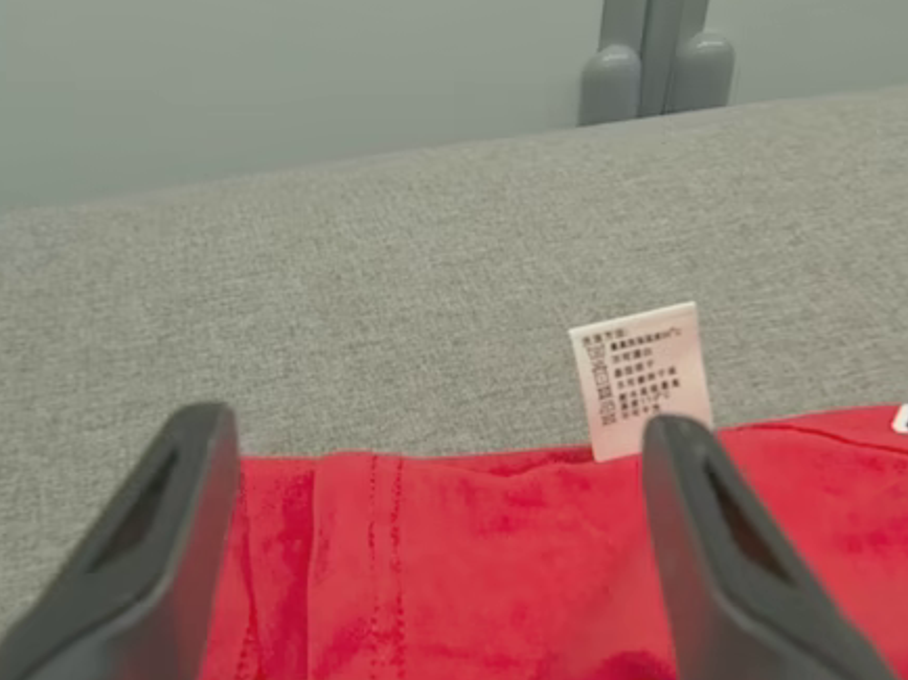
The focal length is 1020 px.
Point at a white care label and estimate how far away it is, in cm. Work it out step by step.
Position in the image: (634, 352)
Endpoints: (583, 394), (704, 369)
Span in the image = sqrt((704 - 583)^2 + (394 - 369)^2) = 124 px
True span: about 2.6 cm
Depth = focal length * true span / span in the image = 1020 * 2.6 / 124 = 21.4 cm
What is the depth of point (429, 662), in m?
0.183
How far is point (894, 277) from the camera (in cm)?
27.1
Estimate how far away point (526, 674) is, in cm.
17.9
